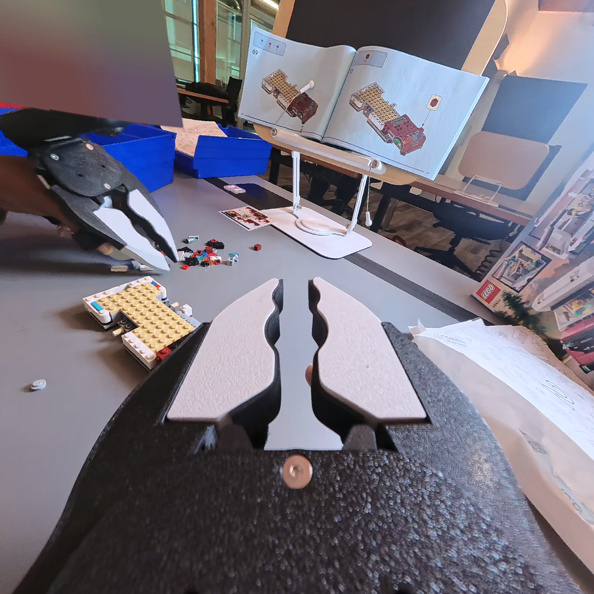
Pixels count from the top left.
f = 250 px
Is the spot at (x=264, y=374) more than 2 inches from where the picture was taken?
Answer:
Yes.
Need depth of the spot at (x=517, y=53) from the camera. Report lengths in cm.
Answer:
440.8 centimetres from the camera.
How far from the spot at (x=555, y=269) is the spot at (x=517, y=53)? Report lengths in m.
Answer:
Roughly 6.886 metres in a straight line.
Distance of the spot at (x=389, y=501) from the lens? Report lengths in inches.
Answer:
It's 1.8 inches away.
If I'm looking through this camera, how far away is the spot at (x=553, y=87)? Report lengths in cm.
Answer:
It's roughly 102.5 centimetres from the lens.
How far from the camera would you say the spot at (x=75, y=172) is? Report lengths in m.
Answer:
I'd say 0.241 metres.
